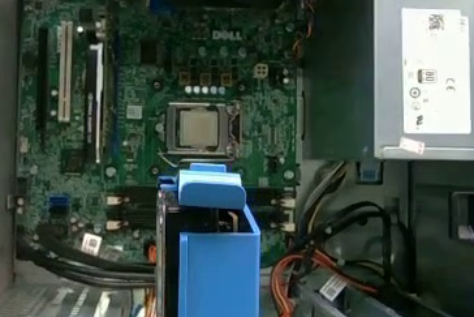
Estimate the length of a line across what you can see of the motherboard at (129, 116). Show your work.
True size ≈ 24.3 cm
Opposite edges: (19, 115), (296, 120)
Size in pixels = √((296 − 19)² + (120 − 115)²) = 277 px
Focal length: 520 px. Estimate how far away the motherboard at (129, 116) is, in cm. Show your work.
Distance from the camera = focal length × true size / size in pixels = 520 × 24.3 / 277 = 45.6 cm
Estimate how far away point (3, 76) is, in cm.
40.7
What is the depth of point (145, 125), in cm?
45.1
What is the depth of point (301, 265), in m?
0.440
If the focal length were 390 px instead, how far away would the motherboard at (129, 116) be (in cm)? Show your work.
Distance from the camera = focal length × true size / size in pixels = 390 × 24.3 / 277 = 34.2 cm
